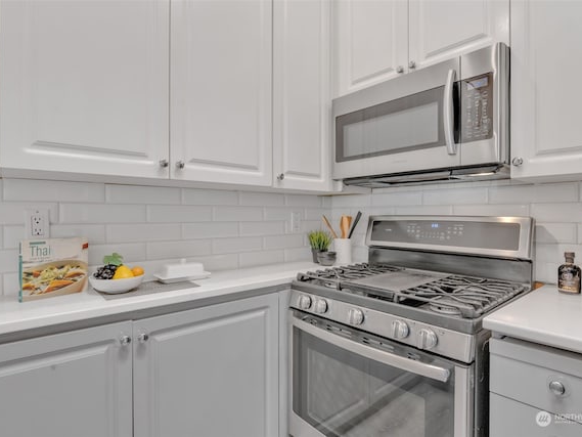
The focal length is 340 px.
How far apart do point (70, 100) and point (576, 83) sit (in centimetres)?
176

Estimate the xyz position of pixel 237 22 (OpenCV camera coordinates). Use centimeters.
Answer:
(-25, -92, 158)

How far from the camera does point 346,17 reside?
192cm

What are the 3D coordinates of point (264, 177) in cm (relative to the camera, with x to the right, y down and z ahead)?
(-14, -21, 170)

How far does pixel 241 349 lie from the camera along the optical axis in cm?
142

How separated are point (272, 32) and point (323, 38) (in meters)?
0.37

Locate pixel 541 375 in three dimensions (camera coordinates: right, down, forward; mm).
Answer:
(692, 433, 946)

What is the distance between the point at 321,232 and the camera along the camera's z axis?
2190 mm

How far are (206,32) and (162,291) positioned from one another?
1121 mm

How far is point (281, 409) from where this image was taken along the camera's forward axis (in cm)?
159

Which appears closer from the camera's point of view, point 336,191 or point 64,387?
point 64,387

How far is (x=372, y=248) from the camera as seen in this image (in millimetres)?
2024

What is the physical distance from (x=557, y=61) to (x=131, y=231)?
185 cm

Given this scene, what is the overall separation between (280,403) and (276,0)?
2002mm

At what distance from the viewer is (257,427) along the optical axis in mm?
1491

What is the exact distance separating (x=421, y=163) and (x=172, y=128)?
1.10m

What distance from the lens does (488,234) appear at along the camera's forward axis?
1588 mm

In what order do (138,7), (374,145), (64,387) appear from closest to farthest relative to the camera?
1. (64,387)
2. (138,7)
3. (374,145)

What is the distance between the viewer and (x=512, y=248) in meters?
1.50

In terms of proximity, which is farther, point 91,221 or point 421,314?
point 91,221

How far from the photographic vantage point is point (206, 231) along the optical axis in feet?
6.01

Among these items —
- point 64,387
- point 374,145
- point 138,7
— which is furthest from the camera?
point 374,145

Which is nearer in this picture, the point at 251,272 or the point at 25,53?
the point at 25,53
